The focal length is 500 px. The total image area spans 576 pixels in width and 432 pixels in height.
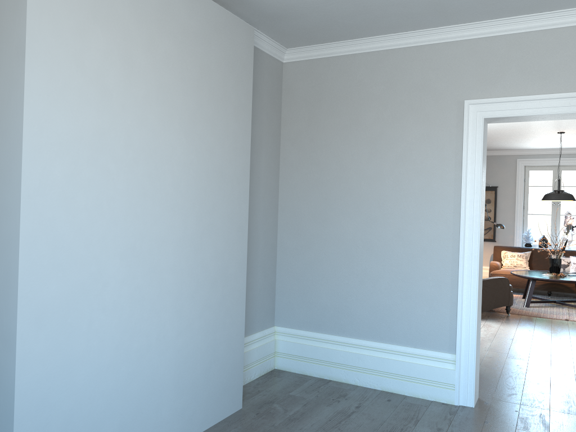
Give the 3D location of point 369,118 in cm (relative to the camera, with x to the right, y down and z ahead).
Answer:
(65, -75, 397)

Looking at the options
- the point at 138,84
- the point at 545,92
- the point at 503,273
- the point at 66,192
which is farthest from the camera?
the point at 503,273

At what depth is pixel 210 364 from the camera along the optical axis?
3.08 m

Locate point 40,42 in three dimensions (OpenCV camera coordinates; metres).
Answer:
(-1.00, -0.69, 2.01)

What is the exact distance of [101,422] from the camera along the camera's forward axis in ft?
7.69

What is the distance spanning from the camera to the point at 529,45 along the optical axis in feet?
11.3

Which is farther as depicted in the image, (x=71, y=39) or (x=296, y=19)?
(x=296, y=19)

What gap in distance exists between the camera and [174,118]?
2.73m

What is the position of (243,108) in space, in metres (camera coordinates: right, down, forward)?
(-0.30, -0.70, 3.32)

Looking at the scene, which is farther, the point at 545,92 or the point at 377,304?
the point at 377,304

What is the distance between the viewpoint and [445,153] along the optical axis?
3691 mm

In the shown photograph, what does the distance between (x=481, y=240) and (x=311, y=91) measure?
1819 mm

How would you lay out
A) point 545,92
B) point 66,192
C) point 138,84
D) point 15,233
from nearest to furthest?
point 15,233 → point 66,192 → point 138,84 → point 545,92

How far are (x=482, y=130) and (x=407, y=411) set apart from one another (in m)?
2.04

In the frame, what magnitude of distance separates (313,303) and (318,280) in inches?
7.8

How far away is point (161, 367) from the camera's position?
8.84ft

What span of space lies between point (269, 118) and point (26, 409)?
111 inches

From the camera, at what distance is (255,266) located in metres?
4.04

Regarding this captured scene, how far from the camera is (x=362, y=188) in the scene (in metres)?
3.99

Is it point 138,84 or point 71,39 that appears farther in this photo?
point 138,84

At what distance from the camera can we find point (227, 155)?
125 inches

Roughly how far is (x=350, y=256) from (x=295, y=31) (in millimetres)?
1811

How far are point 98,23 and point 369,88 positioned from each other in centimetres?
229
